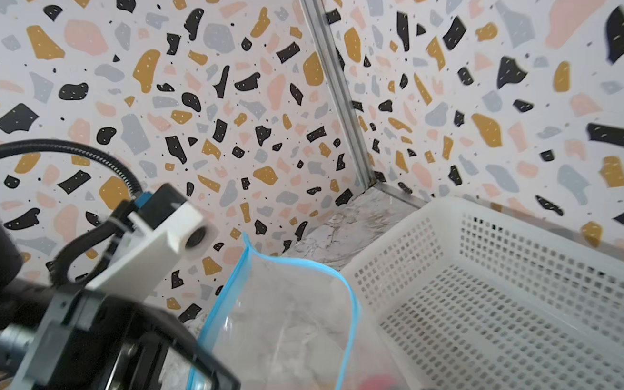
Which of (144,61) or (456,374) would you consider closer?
(456,374)

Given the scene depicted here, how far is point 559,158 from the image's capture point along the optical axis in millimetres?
452

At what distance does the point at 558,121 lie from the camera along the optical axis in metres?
0.430

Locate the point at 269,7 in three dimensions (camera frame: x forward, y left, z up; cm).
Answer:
(69.9, 9.0, 36.0)

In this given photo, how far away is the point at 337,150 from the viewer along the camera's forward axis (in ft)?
2.809

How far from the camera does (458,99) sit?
1.781ft

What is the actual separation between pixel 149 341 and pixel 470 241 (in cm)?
49.7

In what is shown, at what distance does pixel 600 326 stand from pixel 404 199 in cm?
44.1

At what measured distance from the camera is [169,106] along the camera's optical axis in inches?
26.07

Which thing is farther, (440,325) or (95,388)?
(440,325)

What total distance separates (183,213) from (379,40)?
541 mm

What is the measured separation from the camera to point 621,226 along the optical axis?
42.1 centimetres

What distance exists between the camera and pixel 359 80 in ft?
2.437

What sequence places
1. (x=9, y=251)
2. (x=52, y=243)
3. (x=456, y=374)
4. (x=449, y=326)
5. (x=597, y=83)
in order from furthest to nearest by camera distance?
(x=52, y=243)
(x=449, y=326)
(x=456, y=374)
(x=597, y=83)
(x=9, y=251)

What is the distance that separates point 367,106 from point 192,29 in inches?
15.56

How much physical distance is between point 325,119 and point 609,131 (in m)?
0.543

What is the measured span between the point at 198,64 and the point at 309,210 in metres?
0.413

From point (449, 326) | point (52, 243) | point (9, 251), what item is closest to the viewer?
point (9, 251)

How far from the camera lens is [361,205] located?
811 mm

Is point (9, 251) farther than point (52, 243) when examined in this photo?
No

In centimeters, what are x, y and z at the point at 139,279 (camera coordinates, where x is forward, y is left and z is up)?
(21.5, 11.9, -5.5)

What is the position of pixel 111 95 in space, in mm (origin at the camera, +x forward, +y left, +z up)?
(616, 379, 173)

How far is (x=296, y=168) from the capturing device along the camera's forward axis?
2.684 ft
